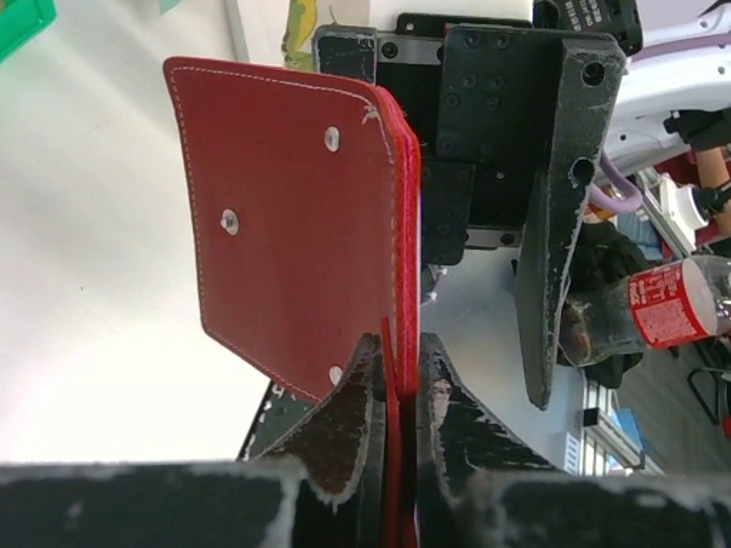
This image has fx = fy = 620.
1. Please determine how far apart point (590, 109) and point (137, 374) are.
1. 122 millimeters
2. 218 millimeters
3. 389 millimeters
3. 389 millimeters
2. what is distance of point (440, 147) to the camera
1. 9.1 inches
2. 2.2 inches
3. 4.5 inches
1. 9.1 inches
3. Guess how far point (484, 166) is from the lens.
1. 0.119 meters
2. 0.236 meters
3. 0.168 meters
2. 0.236 meters
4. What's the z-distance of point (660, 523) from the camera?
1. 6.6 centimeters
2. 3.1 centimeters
2. 3.1 centimeters
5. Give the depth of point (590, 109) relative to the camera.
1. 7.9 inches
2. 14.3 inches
1. 7.9 inches
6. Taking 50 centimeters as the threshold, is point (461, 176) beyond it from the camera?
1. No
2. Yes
1. No
